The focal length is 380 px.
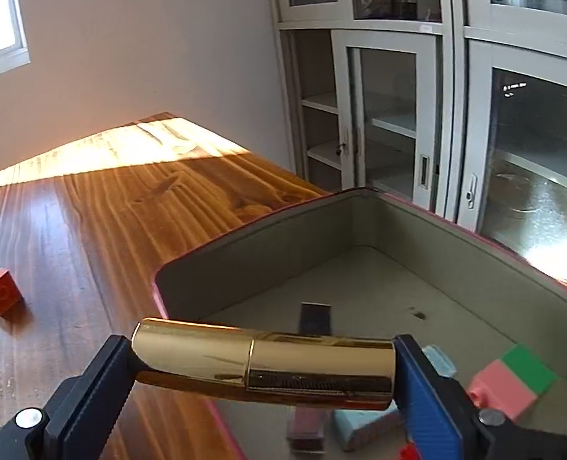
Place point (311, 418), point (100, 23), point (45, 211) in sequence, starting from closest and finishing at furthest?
point (311, 418), point (45, 211), point (100, 23)

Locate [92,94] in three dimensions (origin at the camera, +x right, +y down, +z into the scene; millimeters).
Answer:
(-663, -482, 1157)

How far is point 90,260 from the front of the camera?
1.102ft

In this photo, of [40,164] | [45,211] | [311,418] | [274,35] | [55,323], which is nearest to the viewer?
[311,418]

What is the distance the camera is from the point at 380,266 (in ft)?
0.950

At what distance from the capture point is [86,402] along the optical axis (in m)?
0.076

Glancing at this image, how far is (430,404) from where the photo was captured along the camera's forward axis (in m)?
0.080

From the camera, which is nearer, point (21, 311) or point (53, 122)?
point (21, 311)

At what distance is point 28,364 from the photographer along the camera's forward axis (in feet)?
0.740

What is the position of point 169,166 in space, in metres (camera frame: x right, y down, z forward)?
(-0.162, -0.092, 0.525)

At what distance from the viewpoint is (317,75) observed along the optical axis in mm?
1560

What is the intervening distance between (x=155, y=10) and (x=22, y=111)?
59.5 cm

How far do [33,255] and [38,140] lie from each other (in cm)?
101.3

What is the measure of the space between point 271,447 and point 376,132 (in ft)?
4.043

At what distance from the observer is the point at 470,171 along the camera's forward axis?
36.98 inches

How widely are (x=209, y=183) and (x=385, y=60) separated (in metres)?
0.864

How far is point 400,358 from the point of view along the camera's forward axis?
0.335ft

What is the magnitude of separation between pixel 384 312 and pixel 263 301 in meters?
0.086

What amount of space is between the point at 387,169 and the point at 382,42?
468 millimetres

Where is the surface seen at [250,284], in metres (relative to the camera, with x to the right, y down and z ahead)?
(-0.023, 0.039, 0.268)

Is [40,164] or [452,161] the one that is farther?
[452,161]

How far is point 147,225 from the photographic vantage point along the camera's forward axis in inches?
15.08

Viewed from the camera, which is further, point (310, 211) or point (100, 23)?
point (100, 23)
